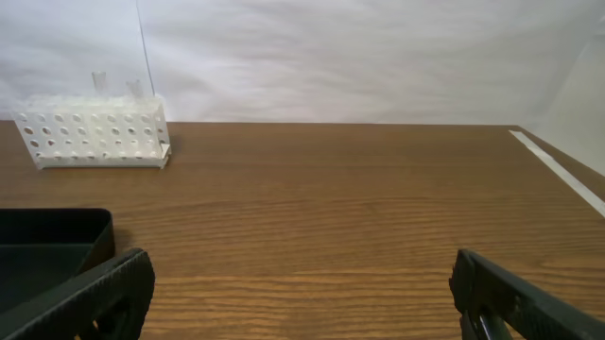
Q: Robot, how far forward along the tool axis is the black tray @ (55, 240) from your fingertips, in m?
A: 0.143 m
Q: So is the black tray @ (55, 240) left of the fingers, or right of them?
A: left
